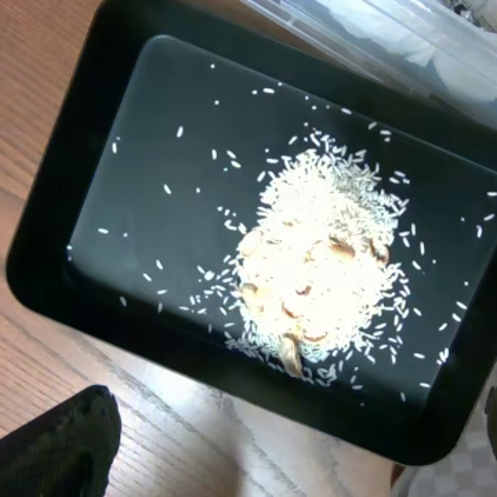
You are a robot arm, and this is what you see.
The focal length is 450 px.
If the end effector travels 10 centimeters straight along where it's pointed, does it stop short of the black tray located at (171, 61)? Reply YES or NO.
YES
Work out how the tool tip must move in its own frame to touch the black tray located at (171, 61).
left: 7.8 centimeters / up: 5.5 centimeters / forward: 22.7 centimeters
